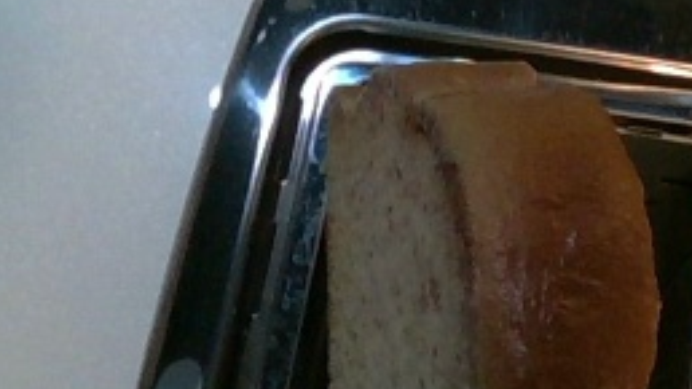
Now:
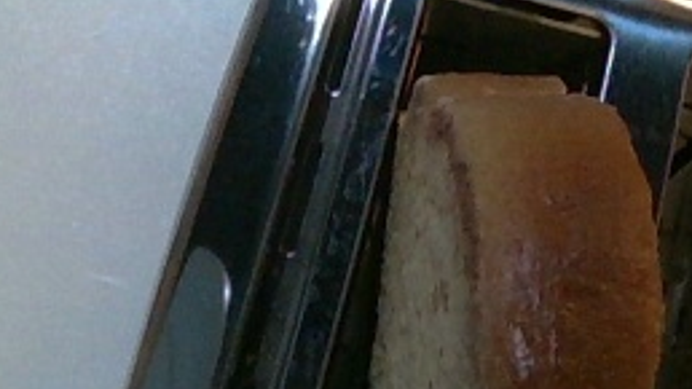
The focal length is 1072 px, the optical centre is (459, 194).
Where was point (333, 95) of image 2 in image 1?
[282, 183]
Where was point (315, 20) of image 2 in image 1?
[262, 125]
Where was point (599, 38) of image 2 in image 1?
hidden
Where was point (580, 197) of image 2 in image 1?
moved
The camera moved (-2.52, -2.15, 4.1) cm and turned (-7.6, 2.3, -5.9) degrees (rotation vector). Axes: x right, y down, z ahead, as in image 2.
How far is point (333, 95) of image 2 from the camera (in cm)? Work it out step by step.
Match in image 1: (282, 183)
Lens distortion: small
Corrected for the turn = (282, 183) rotated by (7.6, -2.3, 5.9) degrees = (245, 19)
Disparity in x = 245 - 333 = -88 px
Pixels from centre = 245 - 459 = -214 px
Depth = (focal length * move right - pixels from centre * move ahead) / disparity = (1072 * (-2.52) - (-214) * 4.1) / (-88) = (-2701.44 - (-877.4)) / (-88) = -1824.04 / (-88) = 20.7 cm
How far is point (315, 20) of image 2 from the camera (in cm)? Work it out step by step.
Match in image 1: (262, 125)
Lens distortion: small
Corrected for the turn = (262, 125) rotated by (7.6, -2.3, 5.9) degrees = (229, -44)
Disparity in x = 229 - 315 = -86 px
Pixels from centre = 229 - 459 = -230 px
Depth = (focal length * move right - pixels from centre * move ahead) / disparity = (1072 * (-2.52) - (-230) * 4.1) / (-86) = (-2701.44 - (-943)) / (-86) = -1758.44 / (-86) = 20.4 cm
